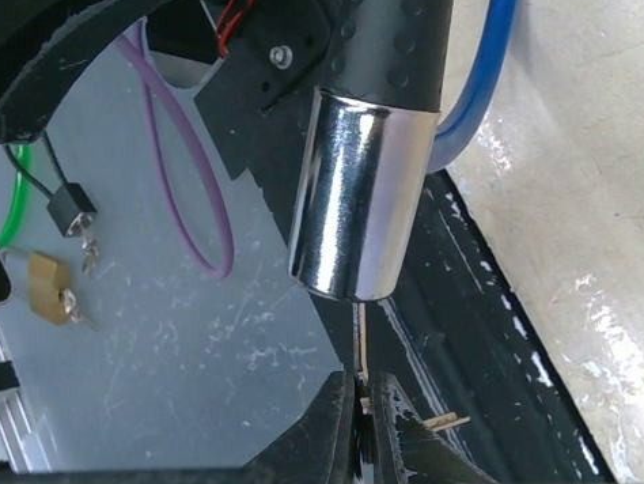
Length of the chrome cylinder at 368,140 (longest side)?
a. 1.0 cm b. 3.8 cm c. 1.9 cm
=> b
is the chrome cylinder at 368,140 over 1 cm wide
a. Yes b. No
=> a
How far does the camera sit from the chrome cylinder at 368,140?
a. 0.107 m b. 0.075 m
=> a
